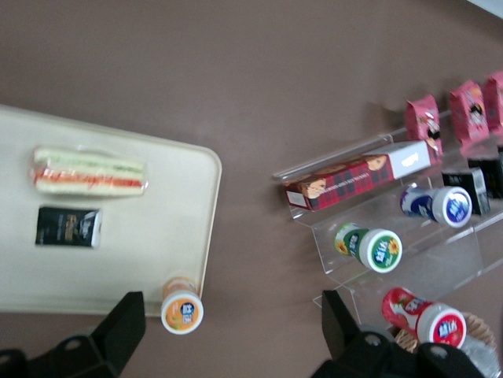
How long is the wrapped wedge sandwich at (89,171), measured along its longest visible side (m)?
It measures roughly 0.143 meters.
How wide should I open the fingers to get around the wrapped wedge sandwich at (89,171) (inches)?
About 2.2 inches.
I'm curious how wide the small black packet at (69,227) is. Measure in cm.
About 5.1 centimeters across.
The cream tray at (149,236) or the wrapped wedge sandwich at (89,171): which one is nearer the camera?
The wrapped wedge sandwich sits closer.
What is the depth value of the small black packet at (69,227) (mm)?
406 millimeters.
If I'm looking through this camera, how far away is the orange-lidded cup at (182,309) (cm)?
About 40.0 centimeters.
